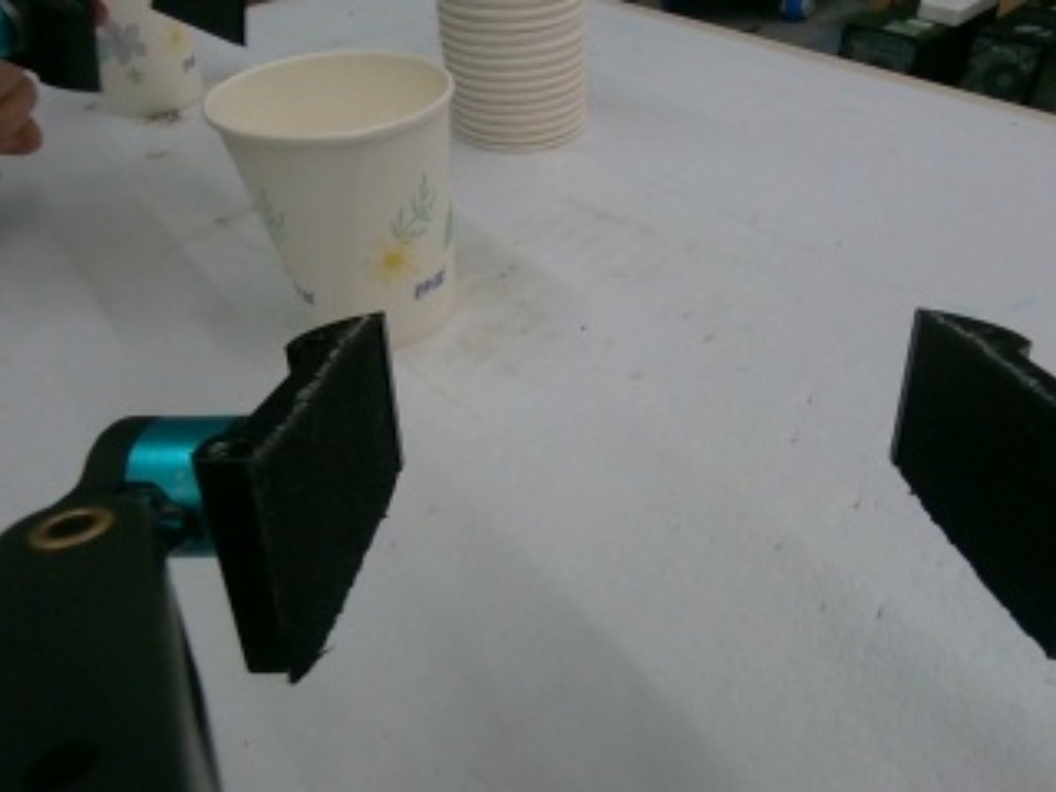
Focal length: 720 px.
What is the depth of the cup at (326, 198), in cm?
21.2
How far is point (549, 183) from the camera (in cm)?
34.0
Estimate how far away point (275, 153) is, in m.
0.192
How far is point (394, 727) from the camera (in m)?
0.155
